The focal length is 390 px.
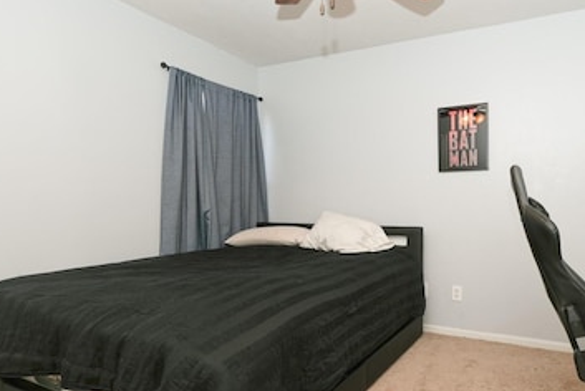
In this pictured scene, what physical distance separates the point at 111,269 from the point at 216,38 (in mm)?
2068

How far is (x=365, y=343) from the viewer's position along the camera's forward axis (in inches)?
76.7

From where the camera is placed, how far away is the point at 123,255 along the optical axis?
298cm

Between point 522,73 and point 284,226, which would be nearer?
point 522,73

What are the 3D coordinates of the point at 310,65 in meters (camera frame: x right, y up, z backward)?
(0.22, 1.21, -3.76)

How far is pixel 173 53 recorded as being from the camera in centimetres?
334

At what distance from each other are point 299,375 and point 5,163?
1985 millimetres

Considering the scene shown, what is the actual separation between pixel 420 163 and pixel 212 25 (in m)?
1.94

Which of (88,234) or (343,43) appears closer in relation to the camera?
(88,234)

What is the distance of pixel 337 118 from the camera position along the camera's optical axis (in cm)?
357

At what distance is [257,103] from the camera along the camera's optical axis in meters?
4.04

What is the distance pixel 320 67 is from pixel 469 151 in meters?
1.62

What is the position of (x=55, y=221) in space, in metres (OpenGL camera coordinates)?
(-1.33, -0.17, -2.63)

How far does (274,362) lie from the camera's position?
133 cm

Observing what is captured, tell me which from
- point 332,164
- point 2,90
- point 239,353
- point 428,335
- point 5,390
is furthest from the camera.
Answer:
point 332,164

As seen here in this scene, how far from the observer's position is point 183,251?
3265 millimetres

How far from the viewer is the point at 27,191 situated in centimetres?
252

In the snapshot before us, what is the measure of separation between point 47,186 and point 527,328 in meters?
3.28

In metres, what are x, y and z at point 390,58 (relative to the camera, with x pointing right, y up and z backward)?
(0.87, 1.16, -3.27)

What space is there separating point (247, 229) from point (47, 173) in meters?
1.53

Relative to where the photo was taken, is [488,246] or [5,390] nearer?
[5,390]

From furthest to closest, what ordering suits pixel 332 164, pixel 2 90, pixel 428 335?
pixel 332 164, pixel 428 335, pixel 2 90

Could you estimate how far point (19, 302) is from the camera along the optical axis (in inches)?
71.8
